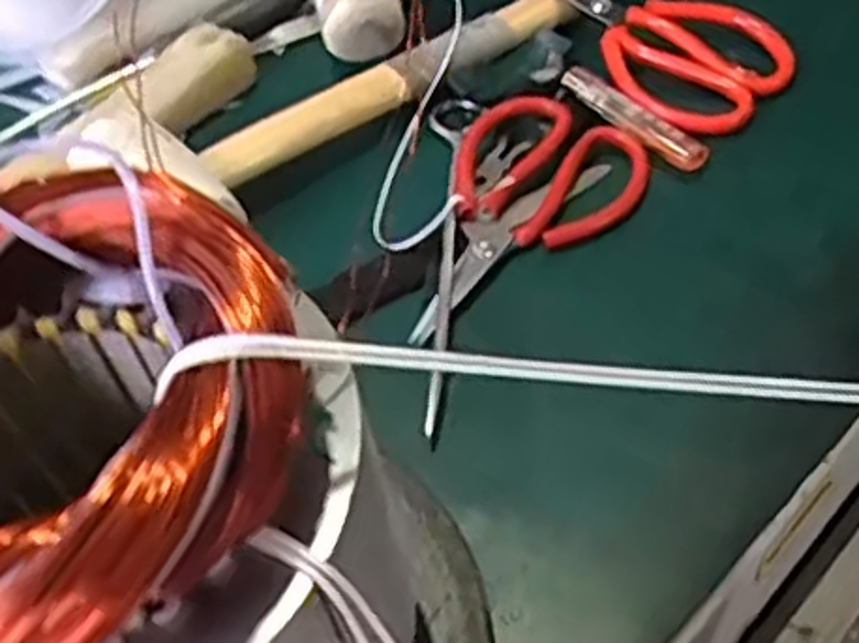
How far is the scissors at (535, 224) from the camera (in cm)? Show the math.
Opposite edges: (651, 161), (425, 418)
Actual size across the view ~ 16.5 cm
Apparent size = sqrt((651 - 425)**2 + (418 - 161)**2) = 342 px
Focal length ~ 1070 px
Depth = focal length * actual size / apparent size = 1070 * 16.5 / 342 = 51.6 cm
